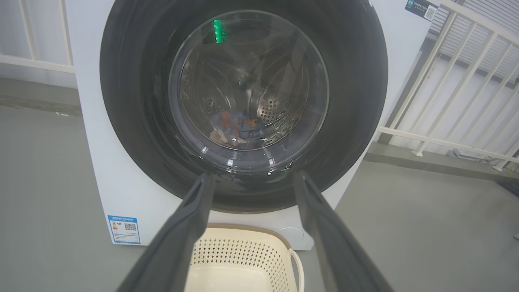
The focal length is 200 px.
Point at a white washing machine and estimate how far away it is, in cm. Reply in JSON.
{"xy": [206, 59], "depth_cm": 33.6}
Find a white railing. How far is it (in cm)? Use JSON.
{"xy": [435, 133], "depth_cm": 131.4}
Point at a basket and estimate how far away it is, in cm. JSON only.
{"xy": [240, 258], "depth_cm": 52.8}
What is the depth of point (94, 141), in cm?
35.4
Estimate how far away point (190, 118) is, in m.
0.380
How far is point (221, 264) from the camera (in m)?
0.524
